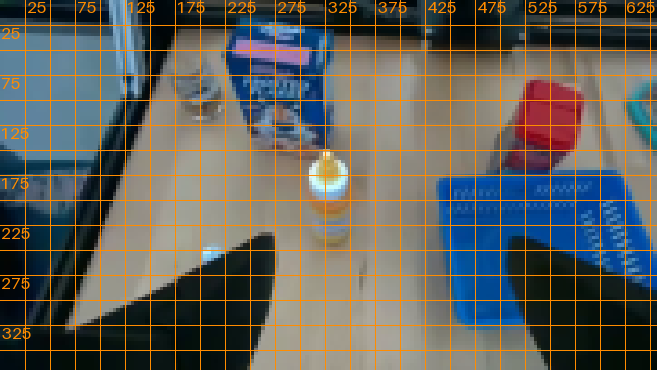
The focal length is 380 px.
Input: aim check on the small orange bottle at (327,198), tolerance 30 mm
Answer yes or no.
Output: no
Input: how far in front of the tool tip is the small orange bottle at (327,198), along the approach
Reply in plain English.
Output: Around 145 mm to go.
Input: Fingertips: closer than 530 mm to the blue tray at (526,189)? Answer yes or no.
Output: yes
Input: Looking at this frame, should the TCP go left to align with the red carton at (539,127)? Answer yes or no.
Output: no
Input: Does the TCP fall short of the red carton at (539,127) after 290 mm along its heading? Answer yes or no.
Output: no
